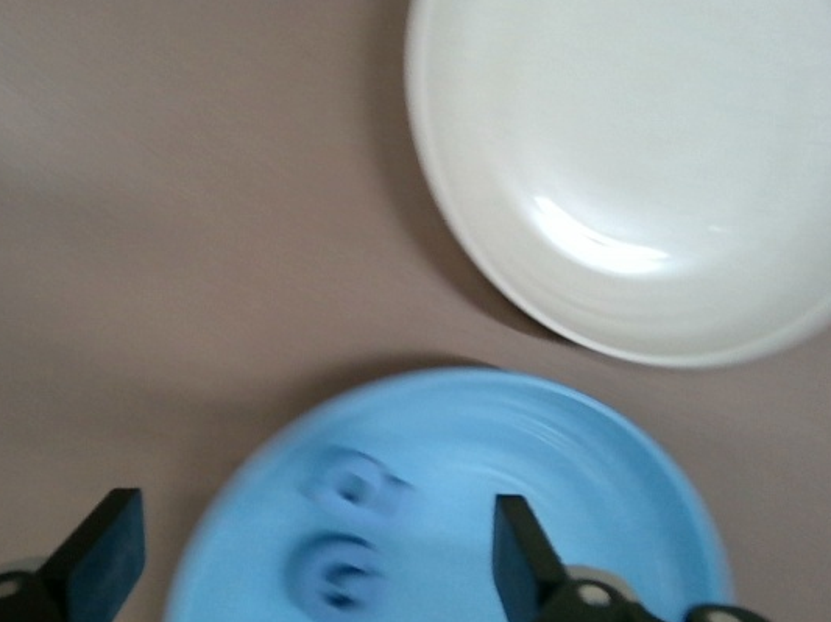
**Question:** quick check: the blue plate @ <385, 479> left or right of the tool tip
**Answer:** Right, no doubt.

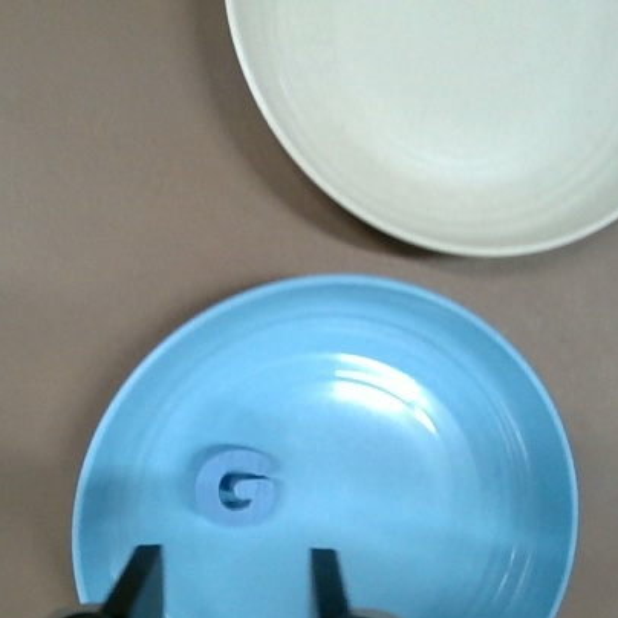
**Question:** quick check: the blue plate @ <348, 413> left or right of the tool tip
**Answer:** Right, no doubt.

